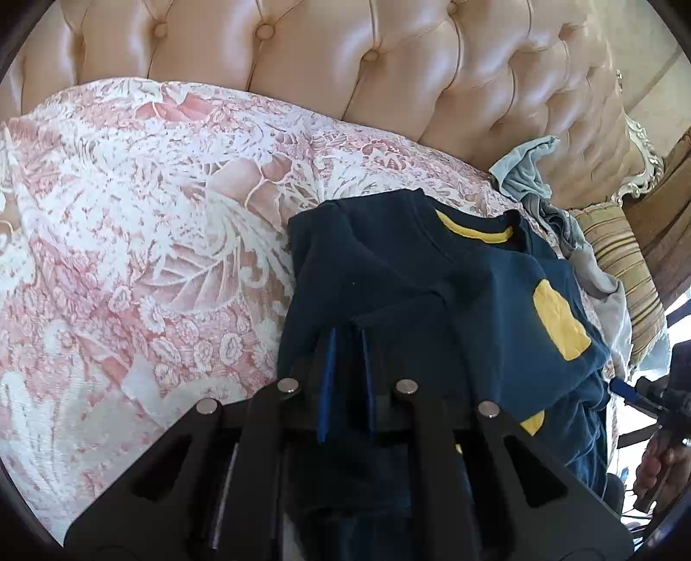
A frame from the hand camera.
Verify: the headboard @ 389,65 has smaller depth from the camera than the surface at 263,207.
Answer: No
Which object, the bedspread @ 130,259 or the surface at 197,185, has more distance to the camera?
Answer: The surface at 197,185
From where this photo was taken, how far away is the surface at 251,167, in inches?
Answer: Approximately 6.8in
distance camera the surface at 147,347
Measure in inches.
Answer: Approximately 3.2in
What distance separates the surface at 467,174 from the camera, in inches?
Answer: Approximately 14.7in
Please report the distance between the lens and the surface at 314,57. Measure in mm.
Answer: Approximately 284mm
